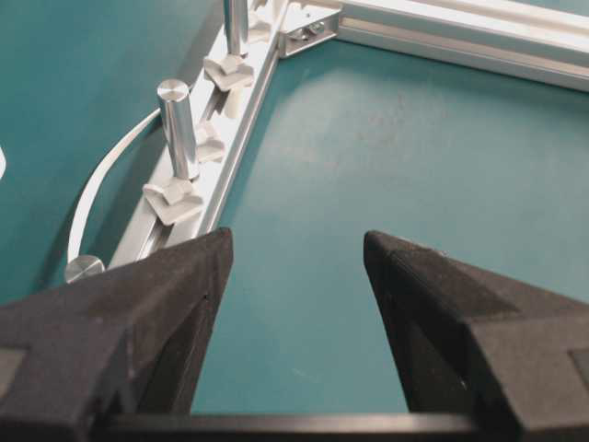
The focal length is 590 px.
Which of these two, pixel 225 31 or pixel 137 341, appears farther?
pixel 225 31

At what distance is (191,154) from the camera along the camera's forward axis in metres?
0.244

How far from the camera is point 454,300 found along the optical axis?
4.05 inches

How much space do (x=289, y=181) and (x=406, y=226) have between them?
2.45 inches

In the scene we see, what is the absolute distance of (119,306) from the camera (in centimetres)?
9.5

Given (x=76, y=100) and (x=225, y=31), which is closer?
(x=225, y=31)

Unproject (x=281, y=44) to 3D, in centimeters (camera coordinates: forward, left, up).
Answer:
(32.6, 0.2, 9.6)

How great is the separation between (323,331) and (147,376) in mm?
164

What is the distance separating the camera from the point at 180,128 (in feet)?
0.746

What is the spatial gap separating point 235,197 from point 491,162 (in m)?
0.137

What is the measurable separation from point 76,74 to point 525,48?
0.824 ft

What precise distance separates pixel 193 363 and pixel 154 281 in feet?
0.100

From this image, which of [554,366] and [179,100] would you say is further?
[179,100]

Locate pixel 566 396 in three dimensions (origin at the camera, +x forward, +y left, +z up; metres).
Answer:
(0.075, -0.036, -0.023)

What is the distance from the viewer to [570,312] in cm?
9.5

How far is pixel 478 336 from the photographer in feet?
0.298

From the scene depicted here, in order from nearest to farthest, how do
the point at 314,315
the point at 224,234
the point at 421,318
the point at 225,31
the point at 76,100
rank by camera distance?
the point at 421,318 → the point at 224,234 → the point at 314,315 → the point at 225,31 → the point at 76,100

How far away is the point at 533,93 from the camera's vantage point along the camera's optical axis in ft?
1.113

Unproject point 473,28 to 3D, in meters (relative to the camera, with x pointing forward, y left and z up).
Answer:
(0.323, -0.105, 0.105)

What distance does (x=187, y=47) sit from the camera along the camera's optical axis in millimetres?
343

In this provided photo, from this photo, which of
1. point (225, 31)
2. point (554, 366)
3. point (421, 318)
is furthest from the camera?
point (225, 31)

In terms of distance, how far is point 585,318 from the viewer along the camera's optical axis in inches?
3.63

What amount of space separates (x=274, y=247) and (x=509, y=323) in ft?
0.624
